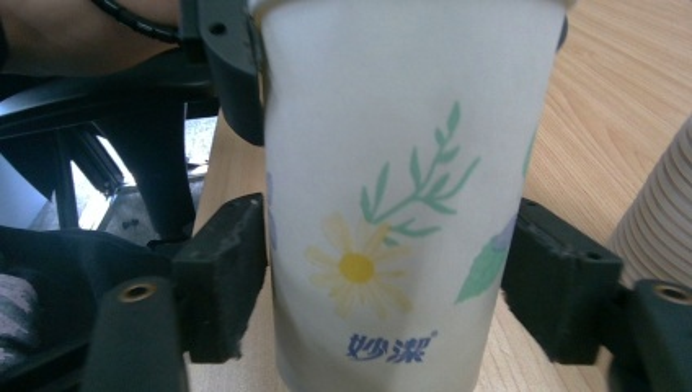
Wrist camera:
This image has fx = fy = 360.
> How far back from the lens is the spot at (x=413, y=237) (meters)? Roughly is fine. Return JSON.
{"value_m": 0.06}
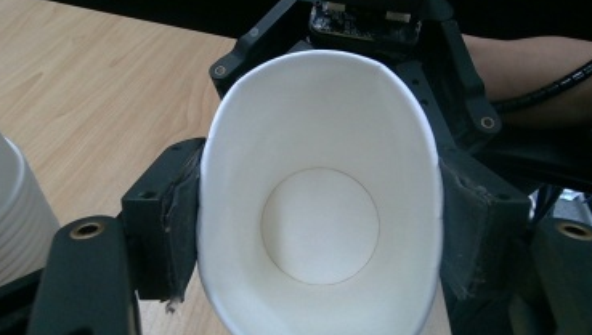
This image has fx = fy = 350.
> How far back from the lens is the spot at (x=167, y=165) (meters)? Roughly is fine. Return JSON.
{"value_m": 0.08}
